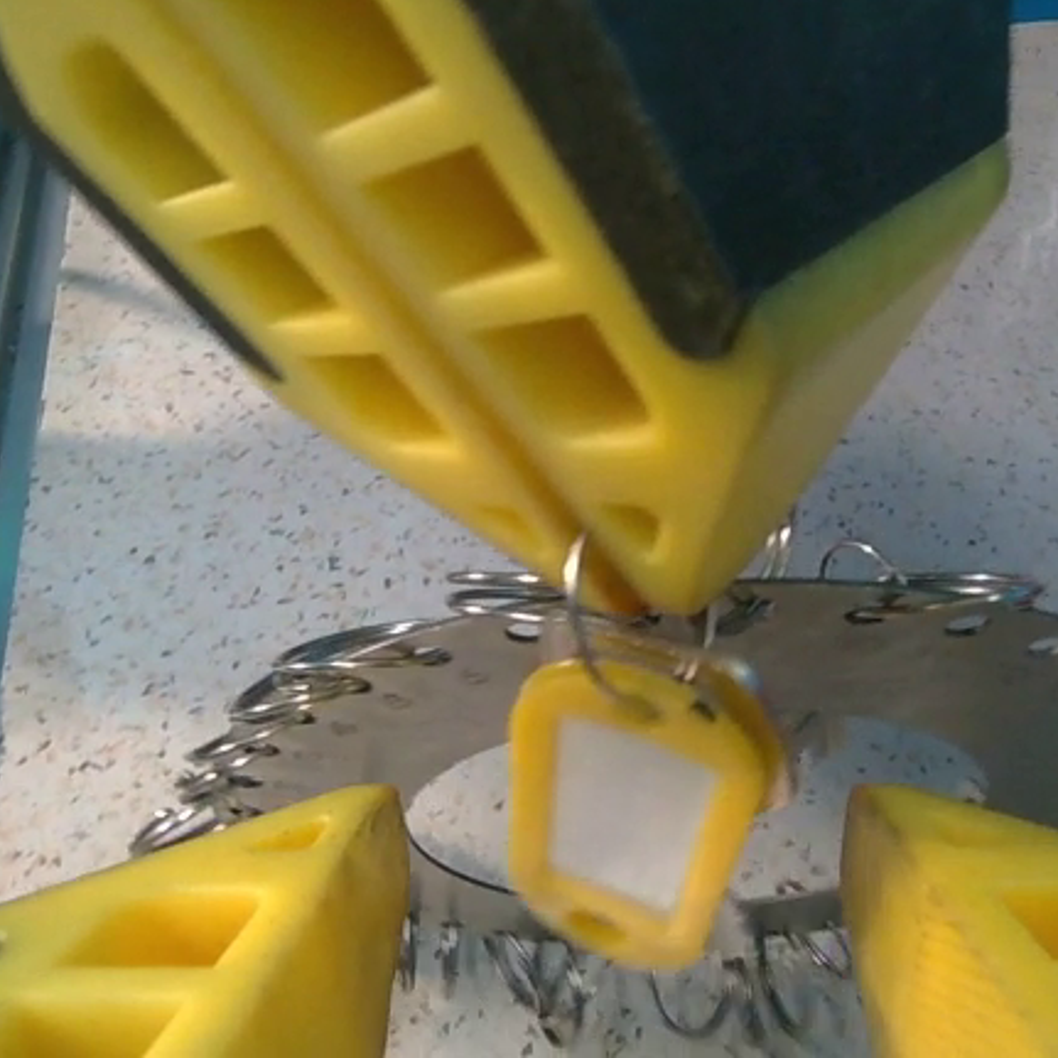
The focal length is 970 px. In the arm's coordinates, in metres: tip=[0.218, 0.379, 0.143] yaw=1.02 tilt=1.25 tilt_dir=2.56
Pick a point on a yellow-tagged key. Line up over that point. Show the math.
Yellow-tagged key: at (646, 769)
Spot straight below the gripper: (624, 835)
Error right in the picture ≈ 0.001 m
Error up in the picture ≈ 0.004 m
Picture right, in the arm's axes = (cos(yaw), sin(yaw)) = (cos(1.02), sin(1.02)) = (0.523, 0.852)
Picture up, in the arm's axes = (-sin(yaw), cos(yaw)) = (-0.852, 0.523)
Move = error right × picture right + error up × picture up = 0.001 × (0.523, 0.852) + 0.004 × (-0.852, 0.523) = (-0.003, 0.003) m
Goal = tip + move = (0.218, 0.379) + (-0.003, 0.003) = (0.215, 0.382) m
Length of the move = √((-0.003)² + 0.003²) = 0.004 m
Lined up before the move (within 0.02 m)? 0.004 < 0.02, so yes
